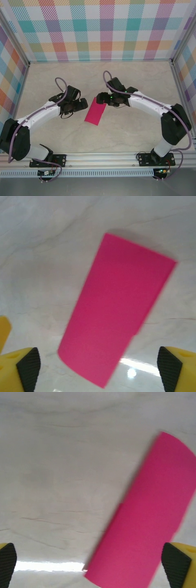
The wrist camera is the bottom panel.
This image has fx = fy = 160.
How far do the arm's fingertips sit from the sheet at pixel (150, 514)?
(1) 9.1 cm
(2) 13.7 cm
(2)

